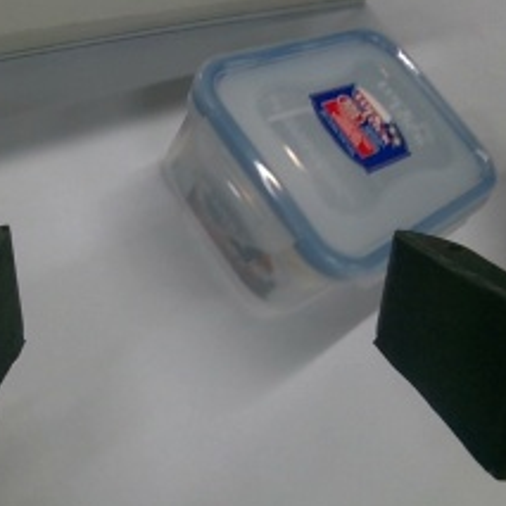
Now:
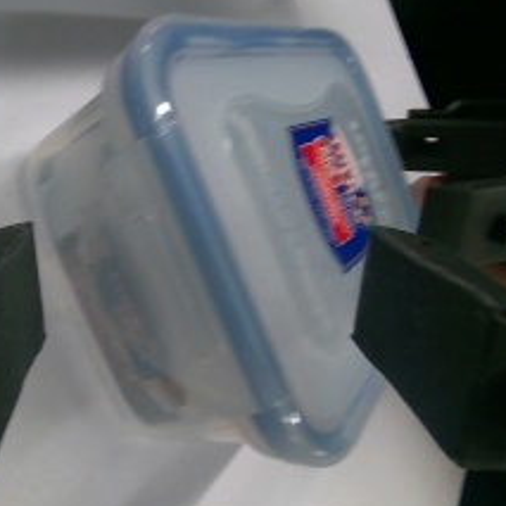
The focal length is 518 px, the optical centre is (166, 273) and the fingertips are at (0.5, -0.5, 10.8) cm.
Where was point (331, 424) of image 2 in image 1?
[362, 252]
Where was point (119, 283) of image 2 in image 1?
[220, 206]
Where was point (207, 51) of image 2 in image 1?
[243, 67]
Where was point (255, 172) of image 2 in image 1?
[284, 124]
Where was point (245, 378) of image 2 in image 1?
[286, 225]
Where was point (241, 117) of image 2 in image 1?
[271, 98]
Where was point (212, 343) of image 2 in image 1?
[266, 215]
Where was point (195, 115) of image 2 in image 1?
[237, 102]
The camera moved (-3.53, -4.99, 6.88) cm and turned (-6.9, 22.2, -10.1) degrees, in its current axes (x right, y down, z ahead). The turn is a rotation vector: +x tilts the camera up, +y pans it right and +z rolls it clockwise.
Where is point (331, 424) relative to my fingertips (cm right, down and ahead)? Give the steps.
Match in image 1: (362, 252)
Lens distortion: small
Without the rotation = (362, 252) rotated by (6.9, -22.2, 10.1) degrees = (160, 208)
Disparity in y = 208 - 424 = -216 px
Pixels from centre = 208 - 273 = -65 px
Depth = (focal length * move down - pixels from centre * move ahead) / disparity = (518 * (-4.99) - (-65) * 6.88) / (-216) = (-2584.82 - (-447.2)) / (-216) = -2137.62 / (-216) = 9.9 cm
Right of the camera = (x - centre x) * depth / focal length = (331 - 166) * 9.9 / 518 = 3.2 cm
Down from the camera = (y - centre y) * depth / focal length = (424 - 273) * 9.9 / 518 = 2.9 cm
Offset = (right, down, depth) - fingertips = (3.2, 2.9, 9.9) - (0.5, -0.5, 10.8) = (2.7, 3.4, -0.9) cm
If I closed now, would that point be between the fingertips? no
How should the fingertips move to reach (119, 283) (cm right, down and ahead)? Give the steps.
Match in image 1: (220, 206)
Lens distortion: small
Without the rotation = (220, 206) rotated by (6.9, -22.2, 10.1) degrees = (32, 130)
Disparity in y = 130 - 283 = -153 px
Pixels from centre = 130 - 273 = -143 px
Depth = (focal length * move down - pixels from centre * move ahead) / disparity = (518 * (-4.99) - (-143) * 6.88) / (-153) = (-2584.82 - (-983.84)) / (-153) = -1600.98 / (-153) = 10.5 cm
Right of the camera = (x - centre x) * depth / focal length = (119 - 166) * 10.5 / 518 = -1.0 cm
Down from the camera = (y - centre y) * depth / focal length = (283 - 273) * 10.5 / 518 = 0.2 cm
Offset = (right, down, depth) - fingertips = (-1.0, 0.2, 10.5) - (0.5, -0.5, 10.8) = (-1.5, 0.7, -0.3) cm
If I closed now, would that point be between the fingertips? yes
